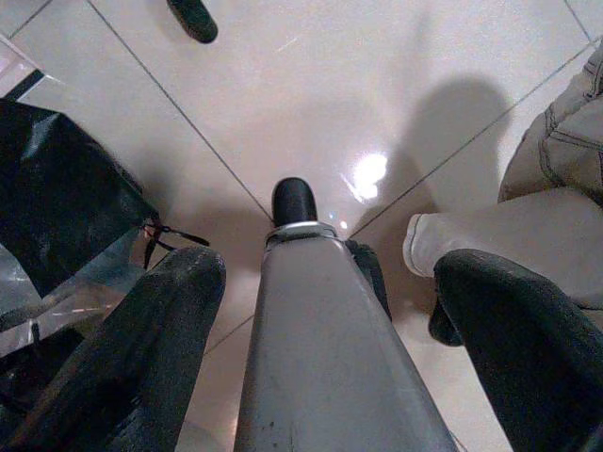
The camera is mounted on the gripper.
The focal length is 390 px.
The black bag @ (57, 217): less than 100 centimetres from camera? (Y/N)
Y
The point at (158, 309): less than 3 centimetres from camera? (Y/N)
N
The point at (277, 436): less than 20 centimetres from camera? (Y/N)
Y
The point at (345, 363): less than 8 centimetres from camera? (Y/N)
N
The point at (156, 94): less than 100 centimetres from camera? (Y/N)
Y
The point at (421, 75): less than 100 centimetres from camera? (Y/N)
Y
